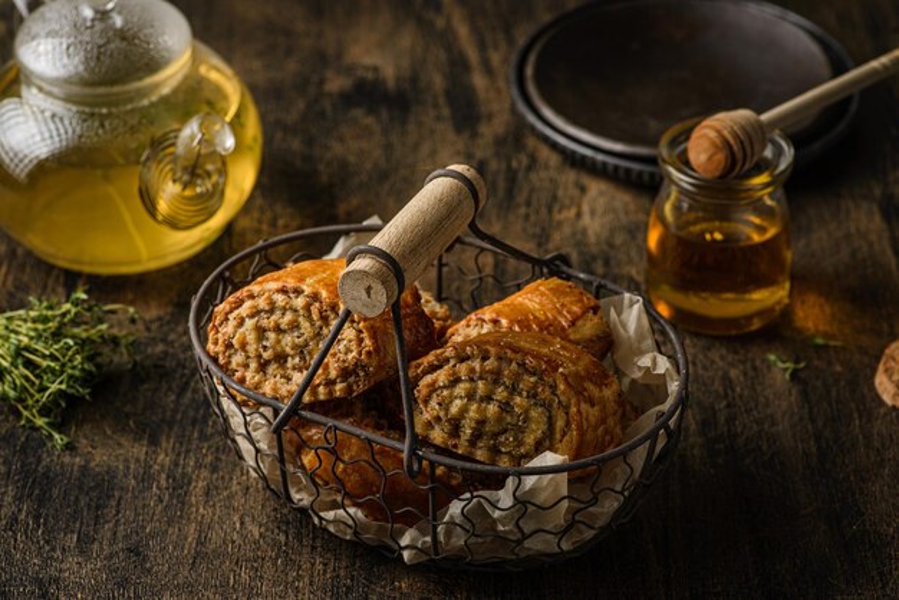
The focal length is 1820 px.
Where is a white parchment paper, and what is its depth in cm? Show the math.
Location: (520, 498)
Endpoints: (296, 503), (662, 434)
Apparent span = √((662 - 296)² + (503 - 434)²) = 372 px
Real span ≈ 14.3 cm
Depth = focal length × real span / apparent span = 1820 × 14.3 / 372 = 70.0 cm
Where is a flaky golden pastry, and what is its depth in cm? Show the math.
Location: (302, 326)
Endpoints: (210, 332), (434, 340)
Apparent span = √((434 - 210)² + (340 - 332)²) = 224 px
Real span ≈ 8.6 cm
Depth = focal length × real span / apparent span = 1820 × 8.6 / 224 = 69.9 cm
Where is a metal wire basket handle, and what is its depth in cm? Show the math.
Location: (401, 269)
Endpoints: (280, 429), (450, 165)
Apparent span = √((450 - 280)² + (429 - 165)²) = 314 px
Real span ≈ 11.3 cm
Depth = focal length × real span / apparent span = 1820 × 11.3 / 314 = 65.5 cm
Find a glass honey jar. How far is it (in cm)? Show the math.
Location: (718, 240)
Endpoints: (698, 119), (715, 332)
Apparent span = √((715 - 698)² + (332 - 119)²) = 214 px
Real span ≈ 9.9 cm
Depth = focal length × real span / apparent span = 1820 × 9.9 / 214 = 84.2 cm
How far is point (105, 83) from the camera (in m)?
0.846
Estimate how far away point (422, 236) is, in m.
0.661
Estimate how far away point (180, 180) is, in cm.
85.8
